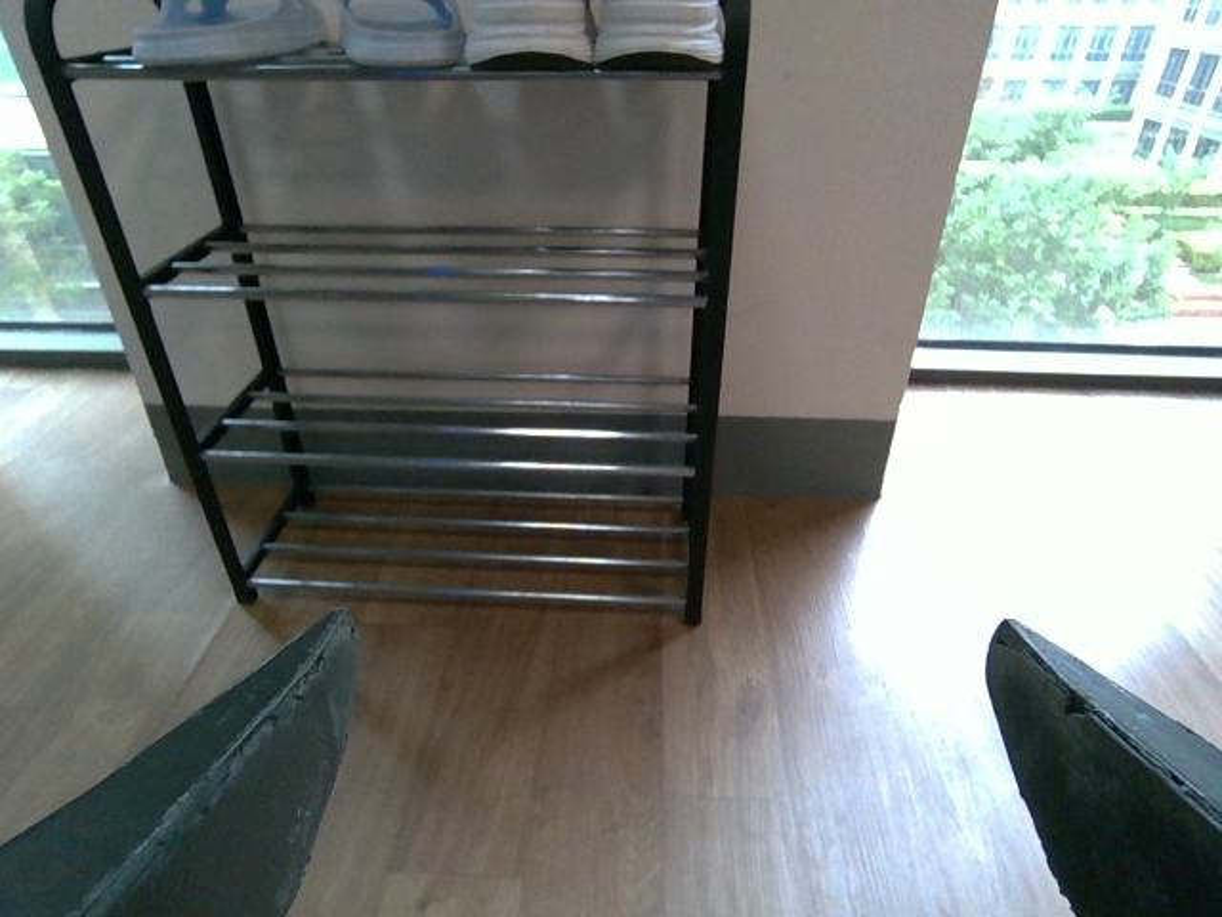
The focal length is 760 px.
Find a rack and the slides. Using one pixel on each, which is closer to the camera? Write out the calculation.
Rack: pixel (711, 308), depth ≈ 64.2 cm
Slides: pixel (228, 29), depth ≈ 53.8 cm
Depths: 53.8 < 64.2
Answer: slides
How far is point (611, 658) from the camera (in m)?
0.77
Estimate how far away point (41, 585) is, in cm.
85.0
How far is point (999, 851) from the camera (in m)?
0.60
